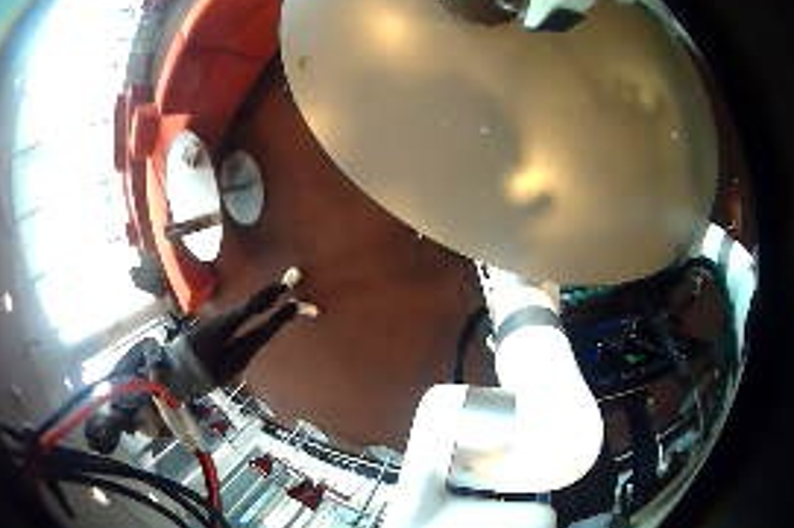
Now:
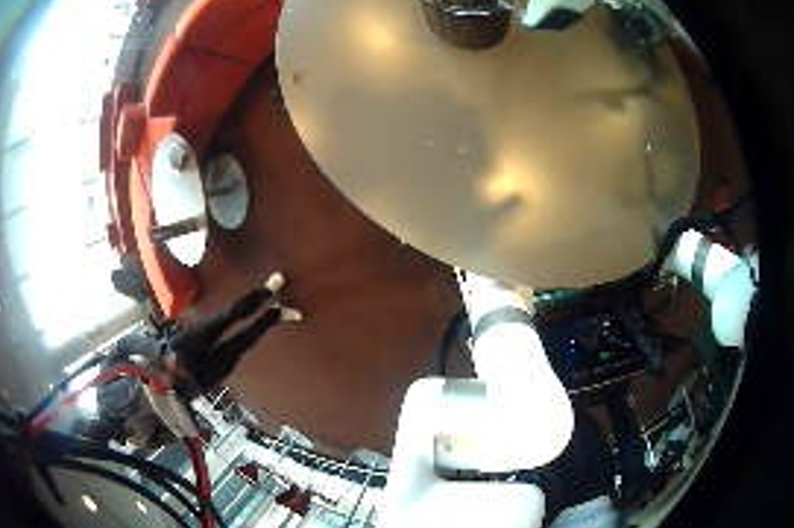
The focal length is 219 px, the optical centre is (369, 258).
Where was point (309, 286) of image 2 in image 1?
[325, 281]
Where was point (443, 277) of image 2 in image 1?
[462, 271]
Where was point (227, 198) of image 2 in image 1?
[242, 194]
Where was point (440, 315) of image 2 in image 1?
[459, 311]
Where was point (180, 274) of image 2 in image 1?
[197, 270]
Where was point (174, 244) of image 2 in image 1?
[190, 241]
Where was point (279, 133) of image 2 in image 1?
[292, 130]
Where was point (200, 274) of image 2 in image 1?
[217, 270]
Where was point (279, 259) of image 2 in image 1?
[295, 255]
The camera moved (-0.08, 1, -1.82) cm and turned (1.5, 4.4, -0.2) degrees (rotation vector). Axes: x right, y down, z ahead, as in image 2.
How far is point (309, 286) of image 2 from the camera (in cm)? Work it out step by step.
In image 1: (325, 281)
Lens distortion: small
Corrected for the turn = (325, 281) rotated by (-1.5, -4.4, 0.2) degrees = (307, 287)
Shift in x = 307 - 309 = -2 px, too small to triangulate
Depth by eye: about 150.4 cm
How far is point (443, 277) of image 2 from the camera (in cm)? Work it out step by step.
In image 1: (462, 271)
Lens distortion: small
Corrected for the turn = (462, 271) rotated by (-1.5, -4.4, 0.2) degrees = (443, 277)
Shift in x = 443 - 443 = 0 px, too small to triangulate
Depth by eye: about 116.1 cm
